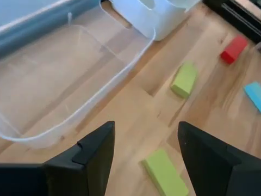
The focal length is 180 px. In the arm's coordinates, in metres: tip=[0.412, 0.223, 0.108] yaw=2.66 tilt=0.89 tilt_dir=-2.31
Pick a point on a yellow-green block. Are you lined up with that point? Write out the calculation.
Yellow-green block: at (163, 171)
Where the gripper would land if lowered straight down: (113, 162)
Offset right in the picture ≈ 0.057 m
Offset up in the picture ≈ -0.011 m
Picture right, in the arm's axes = (cos(yaw), sin(yaw)) = (cos(2.66), sin(2.66)) = (-0.886, 0.463)
Picture up, in the arm's axes = (-sin(yaw), cos(yaw)) = (-0.463, -0.886)
Move = offset right × picture right + offset up × picture up = 0.057 × (-0.886, 0.463) + (-0.011) × (-0.463, -0.886) = (-0.045, 0.036) m
New position = tip + move = (0.412, 0.223) + (-0.045, 0.036) = (0.367, 0.259) m
Length of the move = √((-0.045)² + 0.036²) = 0.058 m
Lined up (within 0.02 m)? 0.058 ≥ 0.02, so no
